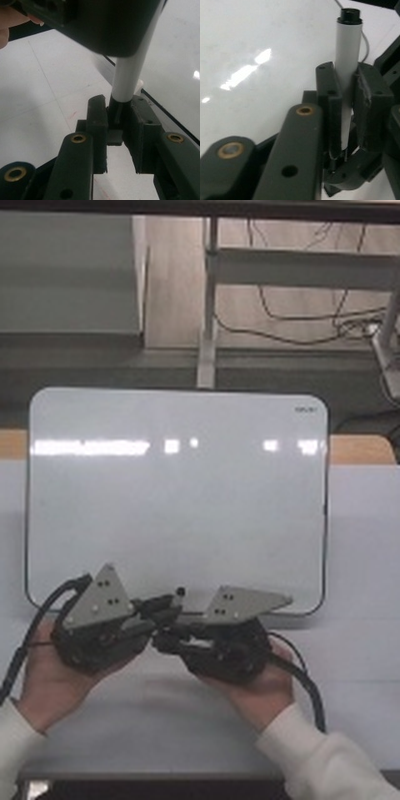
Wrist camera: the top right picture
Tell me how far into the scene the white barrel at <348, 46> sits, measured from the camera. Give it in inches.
3.9 in
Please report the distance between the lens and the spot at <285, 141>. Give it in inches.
2.6 in
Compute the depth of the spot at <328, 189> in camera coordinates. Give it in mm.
140 mm
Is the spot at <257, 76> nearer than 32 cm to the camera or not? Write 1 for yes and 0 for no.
1
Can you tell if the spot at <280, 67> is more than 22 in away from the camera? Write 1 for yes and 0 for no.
0
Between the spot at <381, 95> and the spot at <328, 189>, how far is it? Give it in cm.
8.8 cm
